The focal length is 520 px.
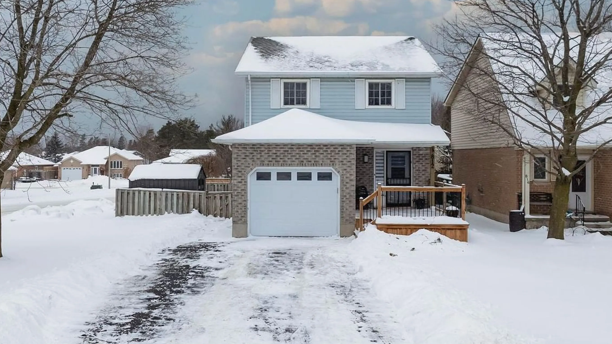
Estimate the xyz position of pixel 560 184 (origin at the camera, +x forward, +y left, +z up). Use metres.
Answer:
(15.76, -7.59, -0.37)

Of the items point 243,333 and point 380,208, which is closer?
point 243,333

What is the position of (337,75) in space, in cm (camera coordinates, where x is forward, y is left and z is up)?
(1996, -120, 374)

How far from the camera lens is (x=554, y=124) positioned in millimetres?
15600

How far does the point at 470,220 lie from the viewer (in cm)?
2149

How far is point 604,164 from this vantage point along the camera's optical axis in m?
19.2

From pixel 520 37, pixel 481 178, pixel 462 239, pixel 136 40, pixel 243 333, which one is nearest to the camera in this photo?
pixel 243 333

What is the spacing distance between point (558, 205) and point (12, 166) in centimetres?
1619

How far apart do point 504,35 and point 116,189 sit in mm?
15931

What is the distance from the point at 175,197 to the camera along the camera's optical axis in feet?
70.7

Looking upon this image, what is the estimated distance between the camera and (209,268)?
40.0ft

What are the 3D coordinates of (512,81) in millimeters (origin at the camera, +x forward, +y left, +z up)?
(16117, -6384, 2806)

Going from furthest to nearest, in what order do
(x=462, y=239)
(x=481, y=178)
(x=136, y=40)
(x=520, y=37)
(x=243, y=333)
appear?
(x=481, y=178)
(x=520, y=37)
(x=462, y=239)
(x=136, y=40)
(x=243, y=333)

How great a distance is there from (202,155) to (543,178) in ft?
123

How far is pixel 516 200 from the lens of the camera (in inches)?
749

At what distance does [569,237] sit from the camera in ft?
54.5

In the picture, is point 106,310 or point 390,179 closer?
point 106,310

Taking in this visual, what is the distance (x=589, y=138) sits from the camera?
18566 millimetres

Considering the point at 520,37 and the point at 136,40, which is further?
the point at 520,37

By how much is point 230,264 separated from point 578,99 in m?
14.9

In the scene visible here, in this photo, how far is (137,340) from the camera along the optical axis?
7252 mm

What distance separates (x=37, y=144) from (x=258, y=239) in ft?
22.9

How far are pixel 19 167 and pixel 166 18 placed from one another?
16.3 ft
